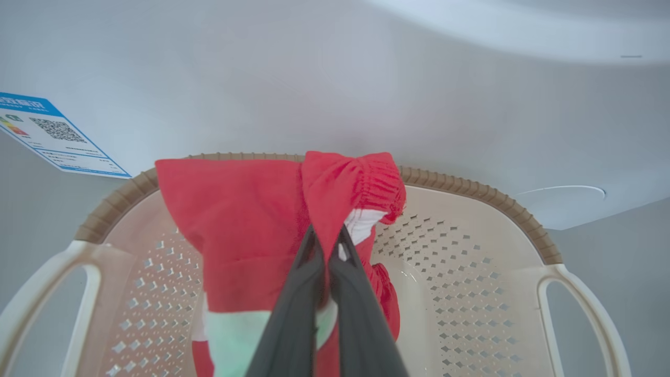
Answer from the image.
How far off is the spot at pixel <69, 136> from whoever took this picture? 0.193 meters
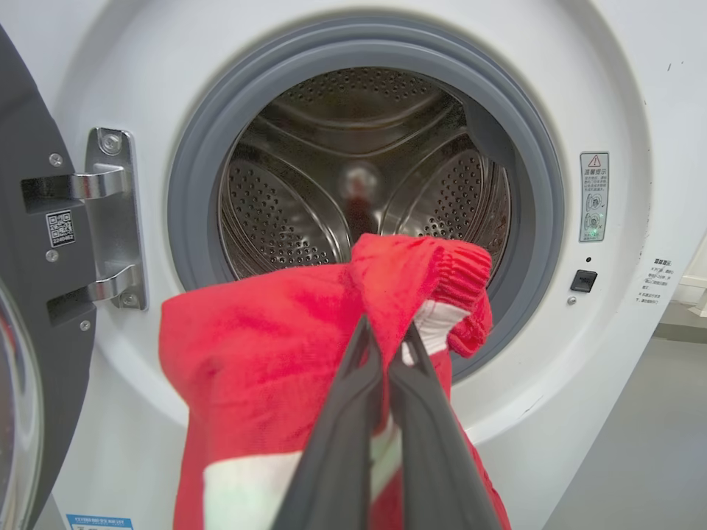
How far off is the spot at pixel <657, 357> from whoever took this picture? 1.080 meters
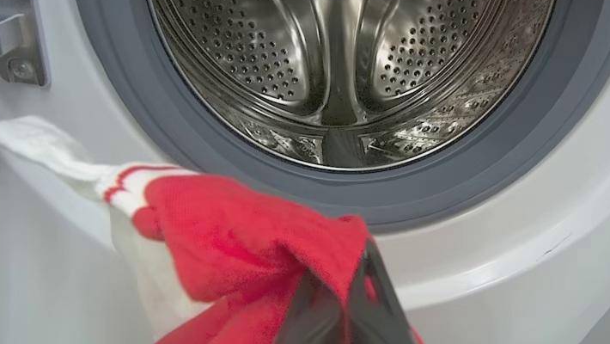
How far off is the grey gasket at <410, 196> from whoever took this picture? 0.331 meters
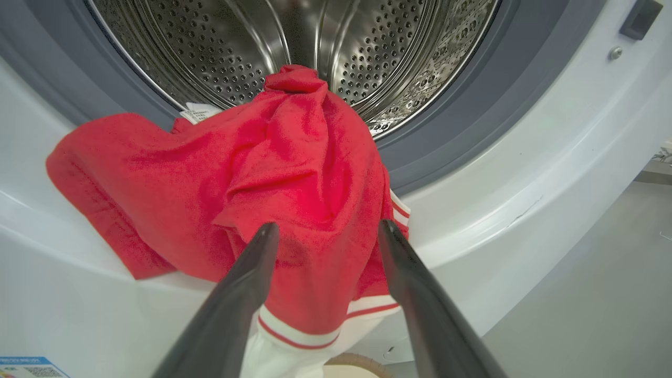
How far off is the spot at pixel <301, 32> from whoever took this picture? 0.424 meters
